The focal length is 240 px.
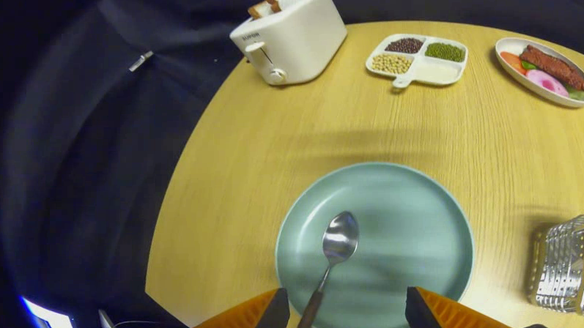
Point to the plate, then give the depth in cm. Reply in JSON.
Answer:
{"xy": [416, 221], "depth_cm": 20.9}

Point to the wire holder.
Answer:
[583, 261]

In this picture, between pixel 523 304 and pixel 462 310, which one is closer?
pixel 462 310

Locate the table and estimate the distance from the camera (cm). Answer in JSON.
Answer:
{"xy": [226, 170], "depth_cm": 40.0}

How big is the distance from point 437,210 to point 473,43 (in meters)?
0.42

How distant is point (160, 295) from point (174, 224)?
162 millimetres

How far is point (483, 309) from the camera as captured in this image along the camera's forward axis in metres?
0.13

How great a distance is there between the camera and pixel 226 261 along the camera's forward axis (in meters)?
0.30

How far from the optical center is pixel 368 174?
0.25 m

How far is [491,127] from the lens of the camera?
22.5 centimetres

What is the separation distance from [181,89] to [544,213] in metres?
1.08

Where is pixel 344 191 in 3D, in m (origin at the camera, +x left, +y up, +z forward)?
(-0.058, -0.035, 0.261)

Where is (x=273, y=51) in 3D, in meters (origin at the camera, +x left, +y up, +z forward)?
(0.042, 0.217, 0.363)

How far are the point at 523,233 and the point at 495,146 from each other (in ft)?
0.41

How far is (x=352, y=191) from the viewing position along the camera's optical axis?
25.7 centimetres

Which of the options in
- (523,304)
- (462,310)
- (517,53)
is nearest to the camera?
(462,310)

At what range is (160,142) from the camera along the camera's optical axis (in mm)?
824

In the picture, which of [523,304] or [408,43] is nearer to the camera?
[523,304]

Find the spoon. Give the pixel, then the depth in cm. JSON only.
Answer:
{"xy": [327, 271], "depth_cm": 22.0}

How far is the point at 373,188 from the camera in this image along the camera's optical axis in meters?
0.25

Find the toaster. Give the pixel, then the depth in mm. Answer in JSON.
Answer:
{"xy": [290, 39], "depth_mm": 338}

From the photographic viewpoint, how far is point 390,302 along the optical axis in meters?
0.17
